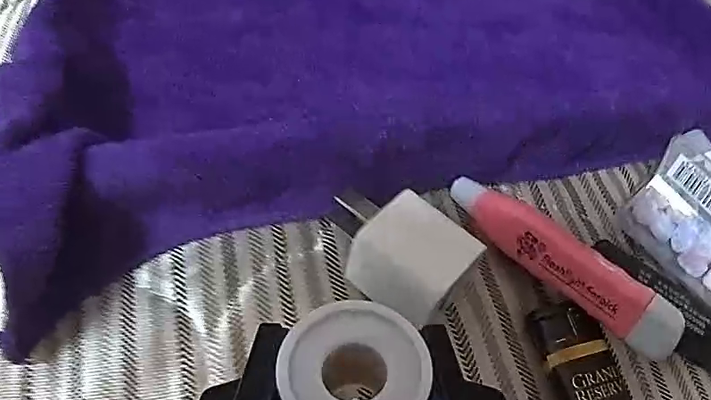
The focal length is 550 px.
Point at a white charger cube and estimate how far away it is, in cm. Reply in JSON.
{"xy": [413, 258], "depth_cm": 14.1}
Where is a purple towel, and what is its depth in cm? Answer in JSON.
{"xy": [359, 62], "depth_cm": 21.9}
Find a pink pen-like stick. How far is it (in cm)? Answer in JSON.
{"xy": [572, 275], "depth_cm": 15.3}
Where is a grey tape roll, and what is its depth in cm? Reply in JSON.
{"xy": [354, 384], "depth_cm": 10.3}
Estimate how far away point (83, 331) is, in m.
0.140
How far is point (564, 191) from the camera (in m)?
0.196
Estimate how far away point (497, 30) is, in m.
0.248
